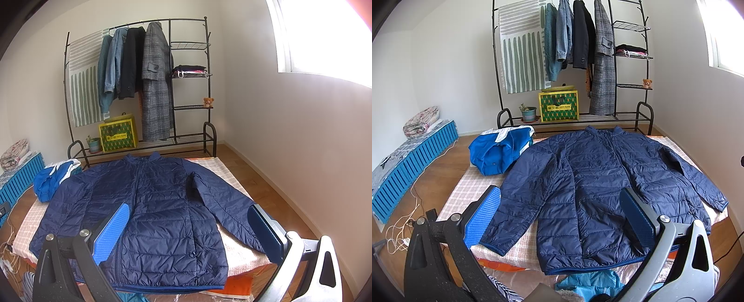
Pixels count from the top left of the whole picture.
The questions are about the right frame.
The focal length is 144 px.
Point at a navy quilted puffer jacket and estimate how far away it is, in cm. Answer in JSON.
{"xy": [595, 183], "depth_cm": 45.8}
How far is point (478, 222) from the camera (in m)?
0.073
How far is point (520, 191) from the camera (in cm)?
48.6
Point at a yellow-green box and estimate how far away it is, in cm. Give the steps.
Location: (559, 107)
Opposite edges: (539, 107), (578, 105)
Apparent span = sqrt((578 - 539)**2 + (107 - 105)**2) = 39 px
Actual span ~ 34.0 cm
Distance from the camera = focal length * actual span / apparent span = 144 * 34.0 / 39 = 125.5 cm
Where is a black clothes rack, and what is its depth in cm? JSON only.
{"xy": [613, 42], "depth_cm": 83.0}
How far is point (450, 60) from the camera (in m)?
1.322
